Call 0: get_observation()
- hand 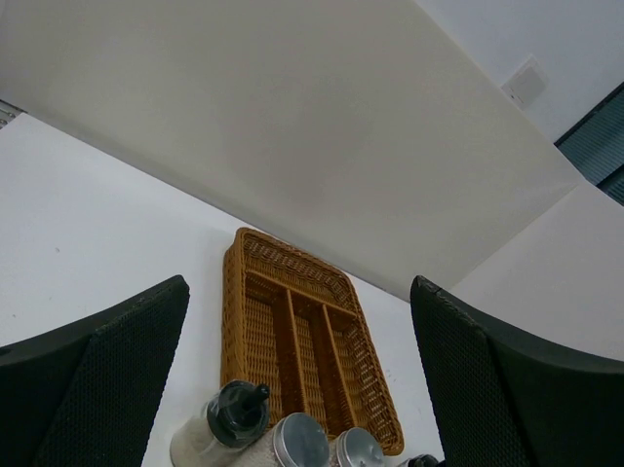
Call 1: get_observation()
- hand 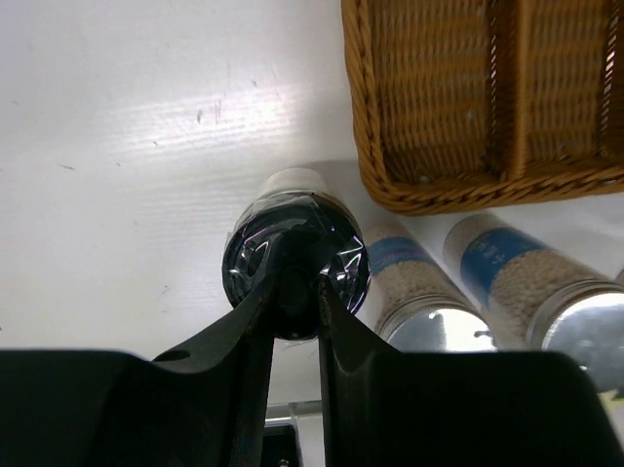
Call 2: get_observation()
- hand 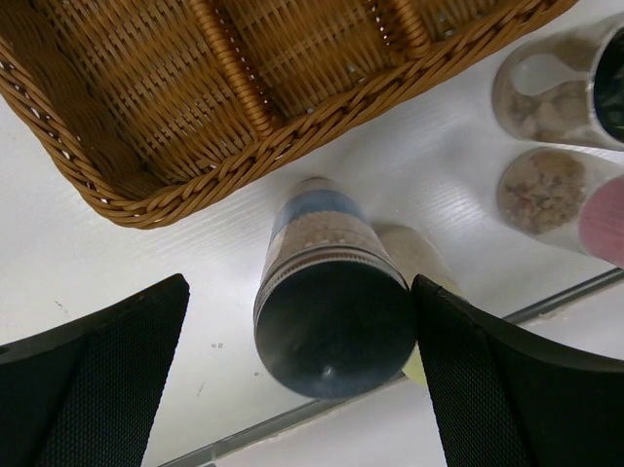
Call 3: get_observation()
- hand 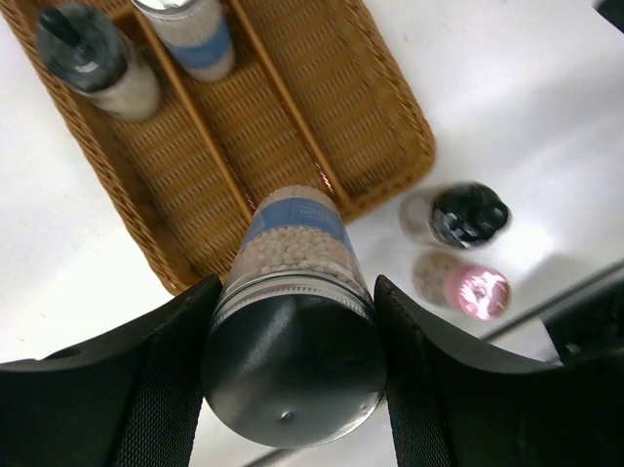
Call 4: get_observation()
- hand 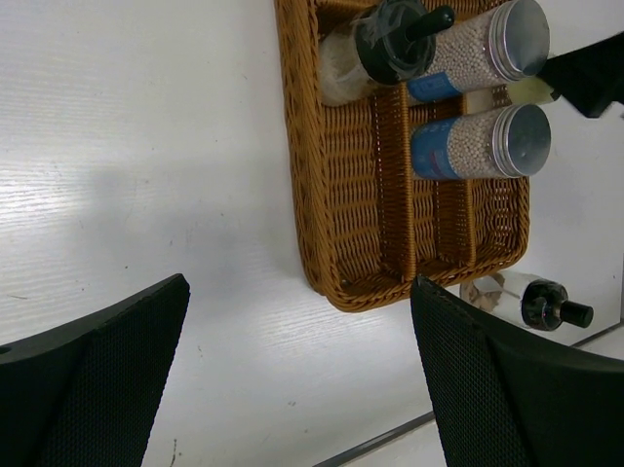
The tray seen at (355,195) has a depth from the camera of 408 mm.
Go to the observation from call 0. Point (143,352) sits 110 mm from the camera.
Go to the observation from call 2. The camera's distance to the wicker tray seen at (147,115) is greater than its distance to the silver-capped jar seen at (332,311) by 114 mm.
